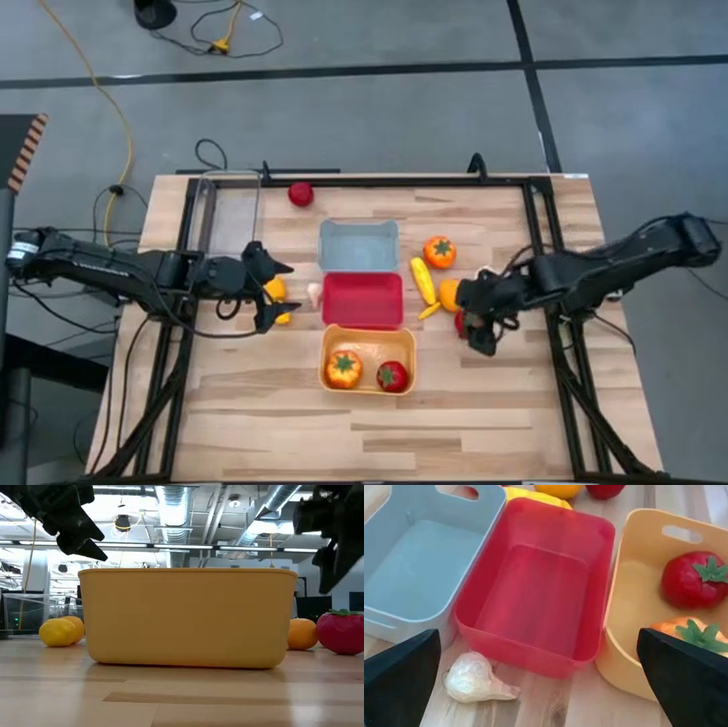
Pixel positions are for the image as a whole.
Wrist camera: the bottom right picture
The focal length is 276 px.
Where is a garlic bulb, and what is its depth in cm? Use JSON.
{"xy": [473, 679], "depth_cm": 22.7}
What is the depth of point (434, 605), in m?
0.303
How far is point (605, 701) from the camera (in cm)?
26.1
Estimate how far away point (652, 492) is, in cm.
47.3
